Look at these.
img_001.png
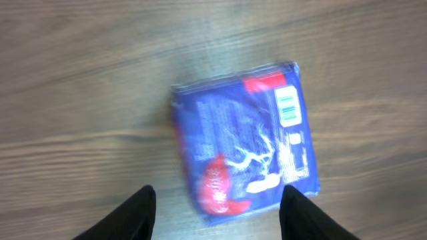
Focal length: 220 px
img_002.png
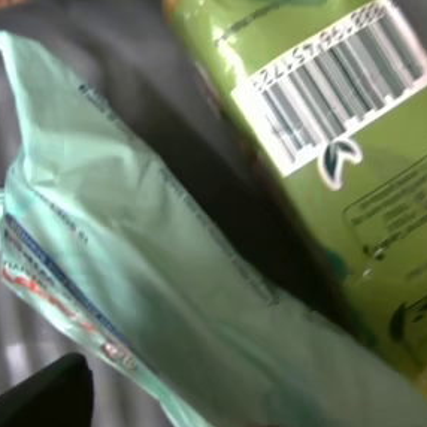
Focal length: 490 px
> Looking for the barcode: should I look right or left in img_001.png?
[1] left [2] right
[2] right
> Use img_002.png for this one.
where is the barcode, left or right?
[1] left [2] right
[2] right
